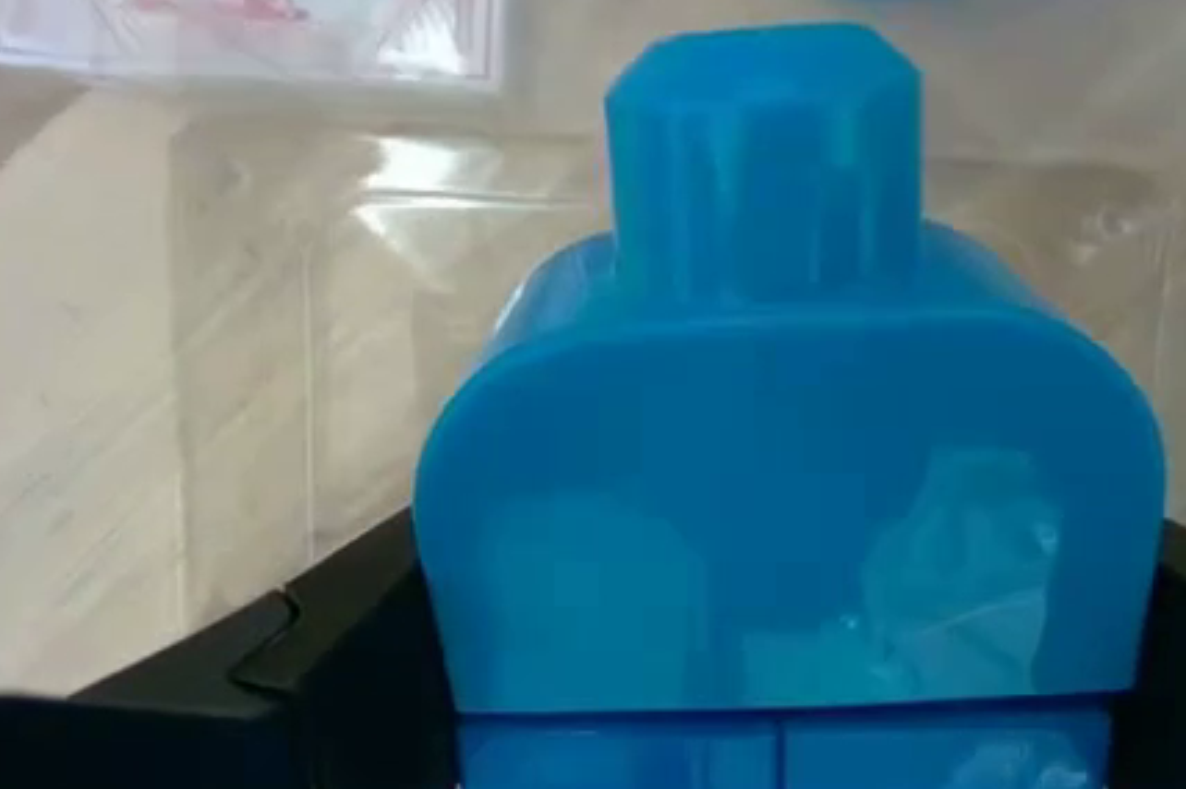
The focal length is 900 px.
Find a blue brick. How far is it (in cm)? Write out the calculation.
Location: (785, 491)
Edge pixels: (430, 437), (1159, 437)
Span in pixels = 1159 - 430 = 729 px
Physical span ~ 6.0 cm
Depth = focal length * physical span / span in pixels = 900 * 6.0 / 729 = 7.4 cm
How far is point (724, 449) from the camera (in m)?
0.073
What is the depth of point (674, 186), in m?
0.073
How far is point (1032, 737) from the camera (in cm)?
8.2
